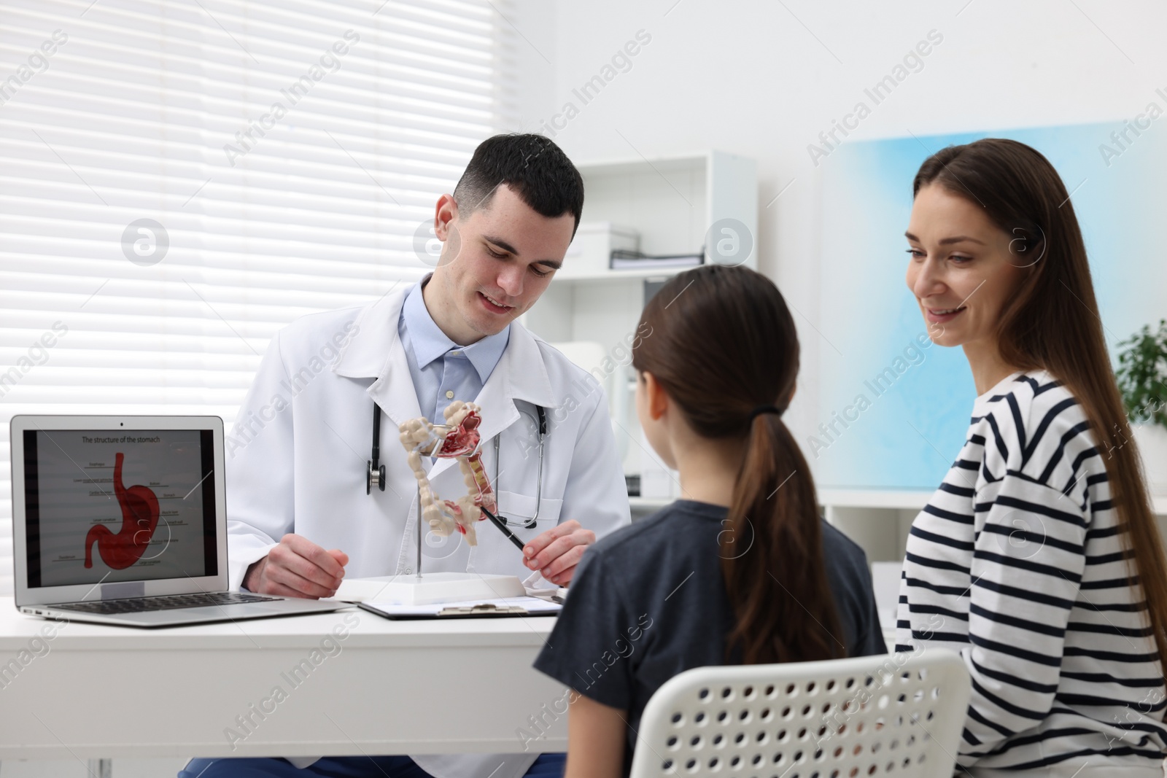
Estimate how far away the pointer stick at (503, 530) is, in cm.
156.7
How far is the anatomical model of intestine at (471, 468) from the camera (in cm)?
148.9
